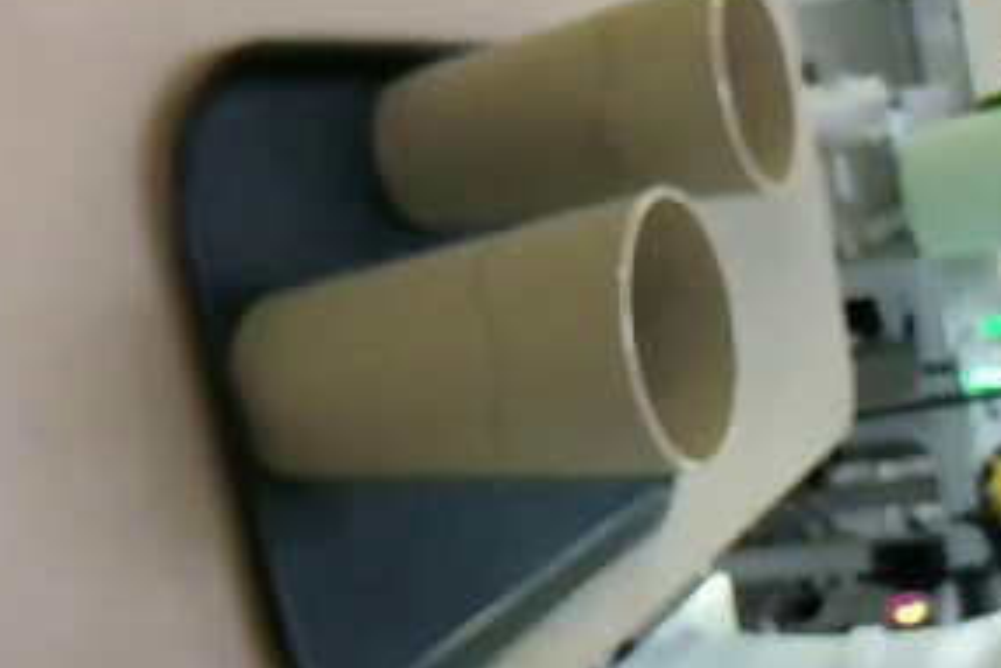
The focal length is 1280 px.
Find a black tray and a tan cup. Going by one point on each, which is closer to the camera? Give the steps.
Black tray: at (397, 582), depth ≈ 49.5 cm
Tan cup: at (670, 85), depth ≈ 43.5 cm
Depths: 43.5 < 49.5
Answer: tan cup
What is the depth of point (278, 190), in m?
0.450
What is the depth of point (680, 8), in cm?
43.6
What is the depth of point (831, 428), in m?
1.014
